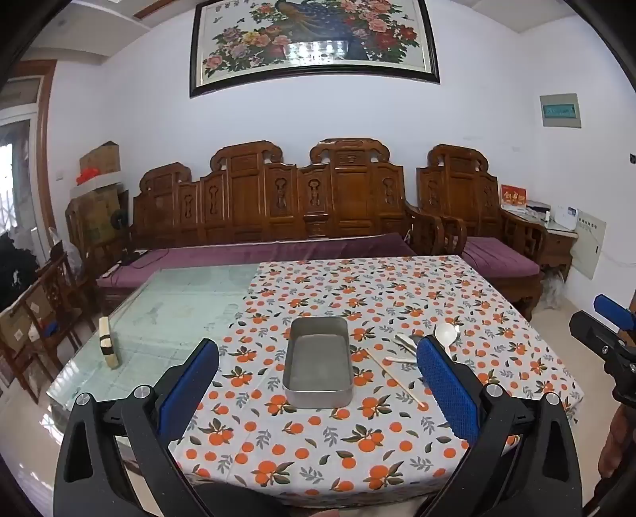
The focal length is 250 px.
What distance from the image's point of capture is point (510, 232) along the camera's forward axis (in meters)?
1.31

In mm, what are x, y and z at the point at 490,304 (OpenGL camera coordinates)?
(532, -103, -613)

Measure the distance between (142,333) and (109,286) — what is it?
3.131 ft

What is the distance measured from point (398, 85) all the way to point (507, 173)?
3.555 feet

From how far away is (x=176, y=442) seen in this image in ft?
0.96

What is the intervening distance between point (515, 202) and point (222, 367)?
7.004 feet

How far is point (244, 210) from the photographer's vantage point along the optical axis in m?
1.56

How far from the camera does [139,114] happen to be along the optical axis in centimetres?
131.8

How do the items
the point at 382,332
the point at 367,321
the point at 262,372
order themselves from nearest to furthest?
1. the point at 262,372
2. the point at 382,332
3. the point at 367,321

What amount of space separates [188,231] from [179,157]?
59.2 centimetres

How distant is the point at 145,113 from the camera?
1.32 meters

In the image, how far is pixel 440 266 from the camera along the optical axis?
0.87 m

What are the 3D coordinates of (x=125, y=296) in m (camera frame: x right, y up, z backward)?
(-1.131, -0.149, -1.107)

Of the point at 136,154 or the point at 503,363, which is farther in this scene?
the point at 136,154

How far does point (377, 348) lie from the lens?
0.52 meters

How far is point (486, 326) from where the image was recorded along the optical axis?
530 millimetres

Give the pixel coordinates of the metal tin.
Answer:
[318, 364]
